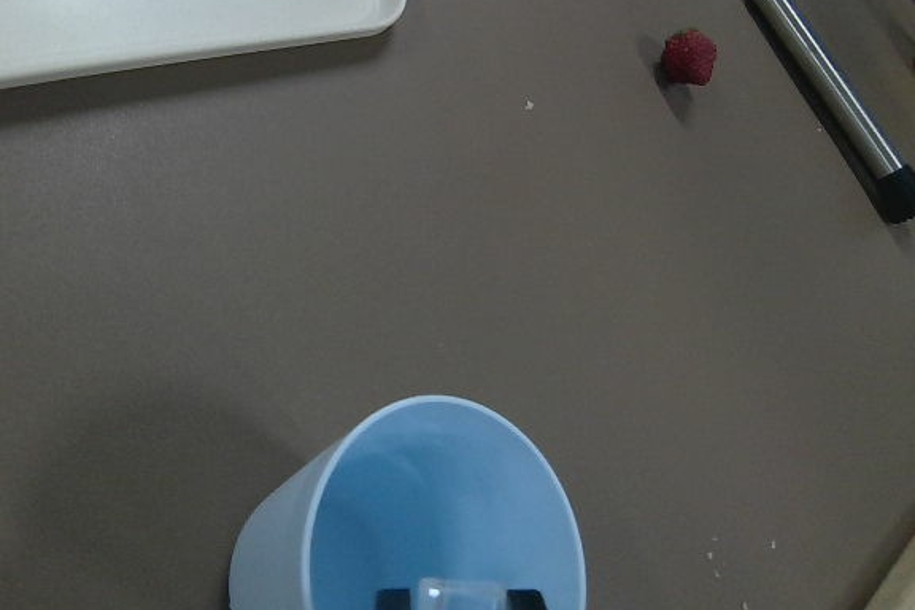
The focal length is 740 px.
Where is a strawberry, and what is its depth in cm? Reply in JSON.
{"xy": [690, 51], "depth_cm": 43.4}
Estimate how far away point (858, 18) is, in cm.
66.3
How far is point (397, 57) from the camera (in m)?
0.34
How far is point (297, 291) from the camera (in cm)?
26.9
